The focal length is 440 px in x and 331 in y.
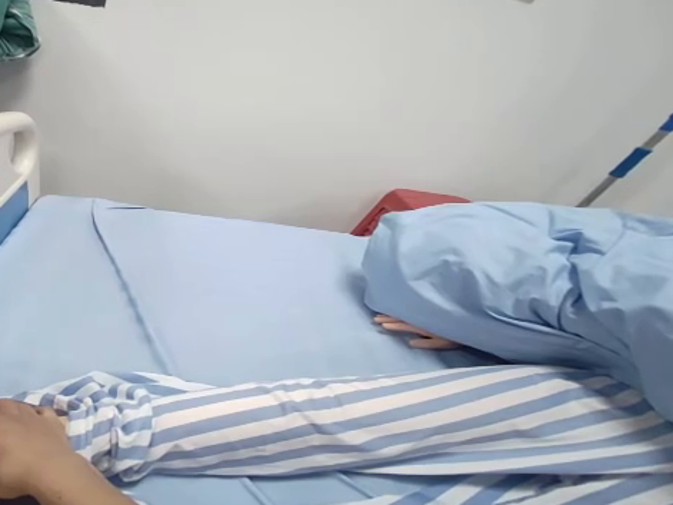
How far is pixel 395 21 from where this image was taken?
1.213 m

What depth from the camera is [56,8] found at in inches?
39.03

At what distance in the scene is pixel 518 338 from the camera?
2.387 feet

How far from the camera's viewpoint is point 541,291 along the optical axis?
0.675m

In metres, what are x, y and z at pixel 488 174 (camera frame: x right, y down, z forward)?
(0.421, -0.318, 1.600)

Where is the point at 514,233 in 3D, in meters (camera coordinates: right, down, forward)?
(0.227, -0.037, 0.744)

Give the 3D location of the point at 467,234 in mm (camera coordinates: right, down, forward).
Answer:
(170, -36, 743)

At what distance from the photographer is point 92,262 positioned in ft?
2.191

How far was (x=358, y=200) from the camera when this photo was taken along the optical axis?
4.616 ft

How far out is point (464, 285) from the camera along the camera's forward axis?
2.355ft

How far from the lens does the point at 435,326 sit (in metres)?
0.792

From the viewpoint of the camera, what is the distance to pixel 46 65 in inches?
40.08
